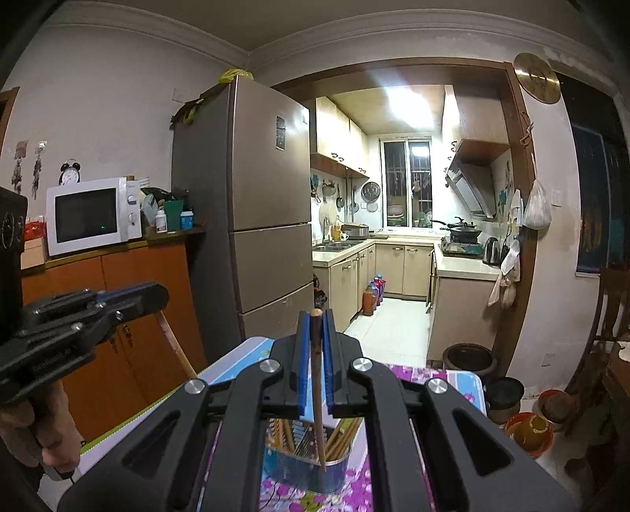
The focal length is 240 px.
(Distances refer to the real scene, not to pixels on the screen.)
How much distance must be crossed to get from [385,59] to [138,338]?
1.92 m

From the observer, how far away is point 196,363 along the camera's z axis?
101.5cm

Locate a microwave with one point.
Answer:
(92, 215)

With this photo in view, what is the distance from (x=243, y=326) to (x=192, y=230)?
462mm

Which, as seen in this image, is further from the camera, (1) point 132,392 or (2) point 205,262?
(2) point 205,262

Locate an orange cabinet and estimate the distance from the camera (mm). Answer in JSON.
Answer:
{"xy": [154, 354], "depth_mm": 803}

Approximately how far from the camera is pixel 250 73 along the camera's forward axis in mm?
845

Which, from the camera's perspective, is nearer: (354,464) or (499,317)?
(354,464)

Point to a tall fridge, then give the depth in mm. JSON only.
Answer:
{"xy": [252, 220], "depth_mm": 965}

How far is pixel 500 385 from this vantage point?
0.99 m

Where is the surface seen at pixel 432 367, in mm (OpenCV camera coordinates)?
(893, 815, 1563)

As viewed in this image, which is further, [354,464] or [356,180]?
[356,180]

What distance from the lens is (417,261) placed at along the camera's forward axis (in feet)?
9.22

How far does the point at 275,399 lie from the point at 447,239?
2428 mm

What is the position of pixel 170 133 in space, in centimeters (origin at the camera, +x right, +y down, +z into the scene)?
(-85.5, -74.4, 108.4)

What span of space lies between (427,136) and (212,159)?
310.1 centimetres

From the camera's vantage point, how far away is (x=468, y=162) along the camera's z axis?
1680 mm

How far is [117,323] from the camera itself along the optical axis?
0.10 m

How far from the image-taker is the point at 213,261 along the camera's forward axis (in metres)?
1.01

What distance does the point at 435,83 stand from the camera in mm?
1127
